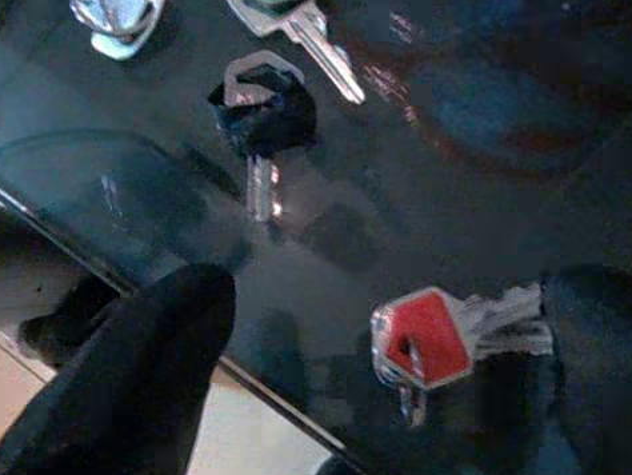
Seen from the camera, of the red-capped key located at (426, 338) and the spot at pixel (155, 248) the further one is the spot at pixel (155, 248).
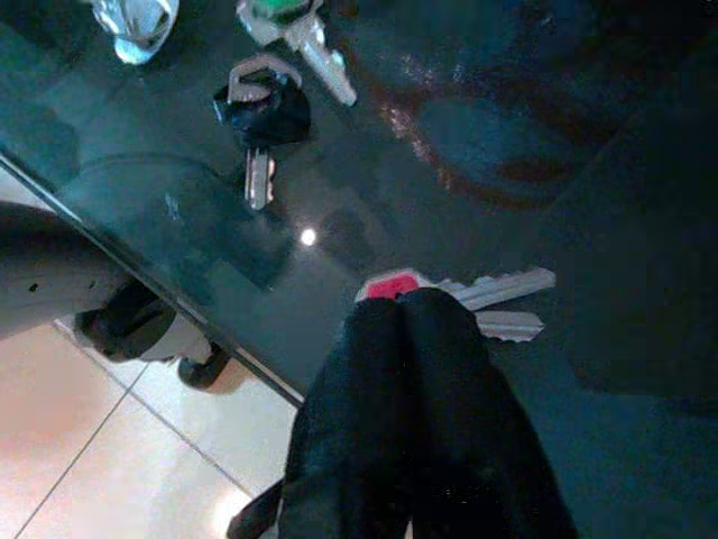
Seen from the camera, of the spot at pixel (232, 437) and the spot at pixel (543, 179) the further one is the spot at pixel (232, 437).
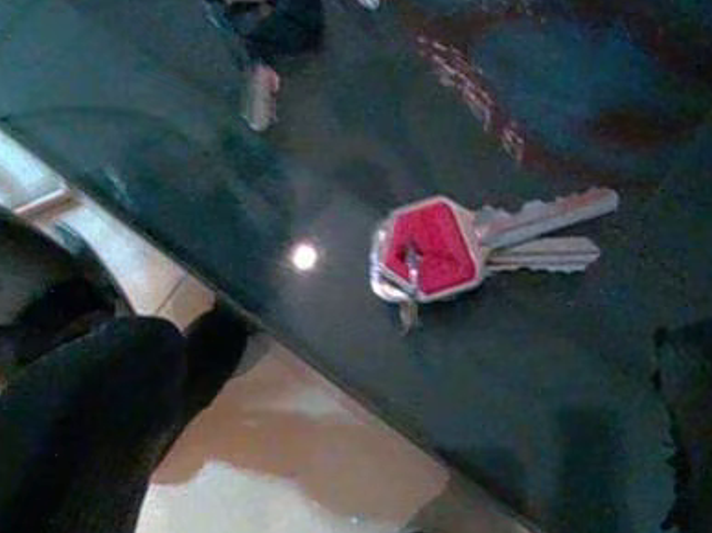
Seen from the camera, of the spot at pixel (298, 427) and the red-headed key located at (475, 245) the further one is the spot at pixel (298, 427).
